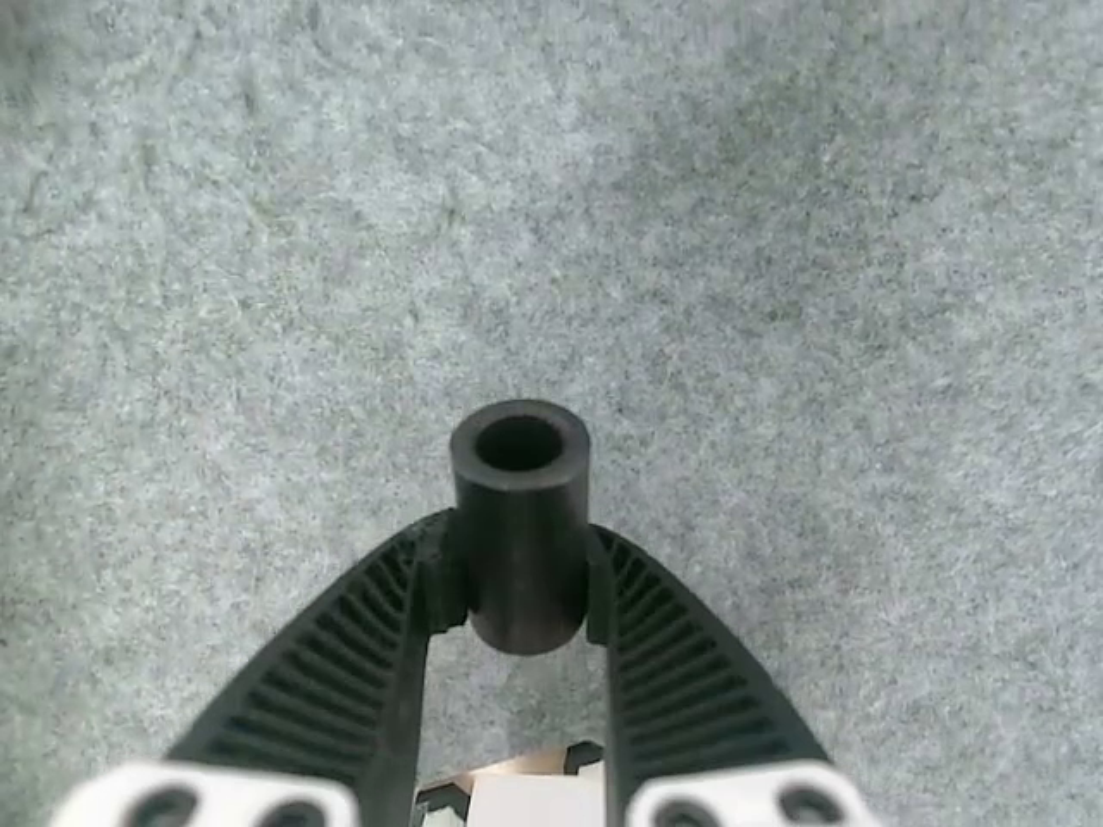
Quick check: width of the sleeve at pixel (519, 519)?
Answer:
Roughly 20 mm
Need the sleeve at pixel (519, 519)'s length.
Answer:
Roughly 44 mm
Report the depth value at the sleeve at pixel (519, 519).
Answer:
Roughly 112 mm
